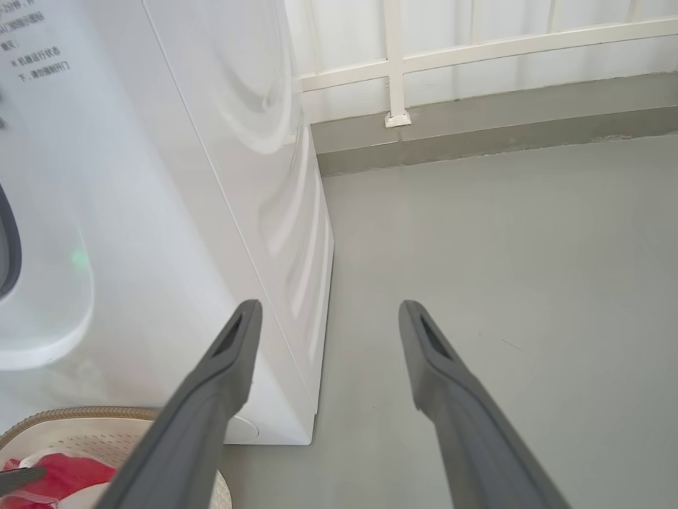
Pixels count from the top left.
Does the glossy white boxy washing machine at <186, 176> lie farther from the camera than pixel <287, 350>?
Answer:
No
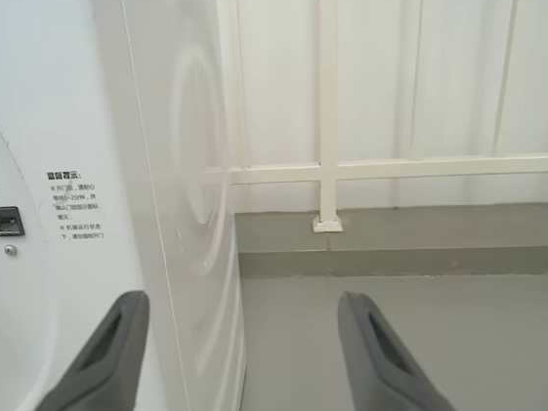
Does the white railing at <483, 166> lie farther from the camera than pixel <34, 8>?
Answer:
Yes
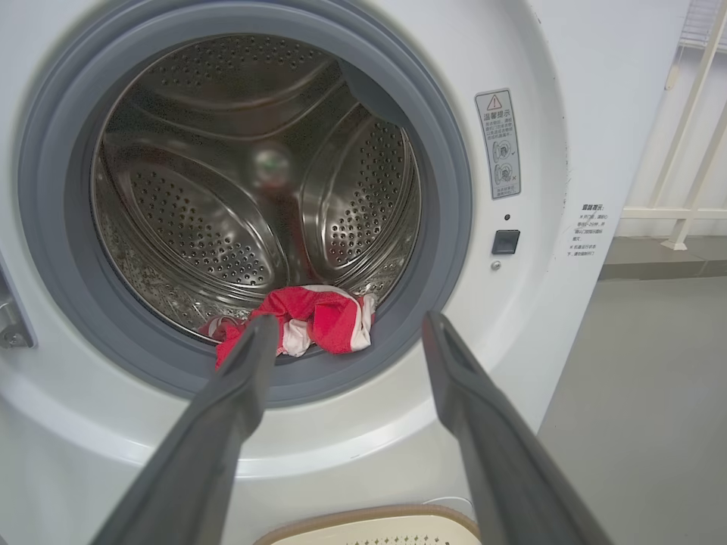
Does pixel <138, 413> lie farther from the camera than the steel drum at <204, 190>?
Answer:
No
